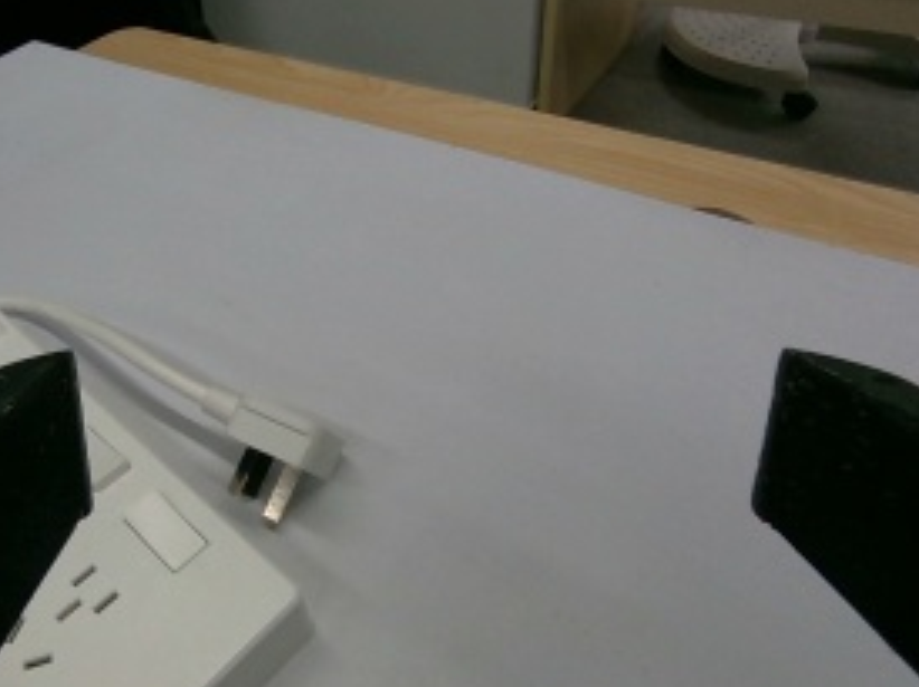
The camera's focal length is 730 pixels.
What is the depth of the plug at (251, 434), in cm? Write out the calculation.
Actual size ≈ 3.5 cm
Opposite edges: (225, 411), (300, 478)
Size in the image = √((300 - 225)² + (478 - 411)²) = 101 px
Depth = focal length · actual size / size in the image = 730 · 3.5 / 101 = 25.3 cm
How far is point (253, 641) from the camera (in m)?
0.202
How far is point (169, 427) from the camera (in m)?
0.293
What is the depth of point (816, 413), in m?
0.084
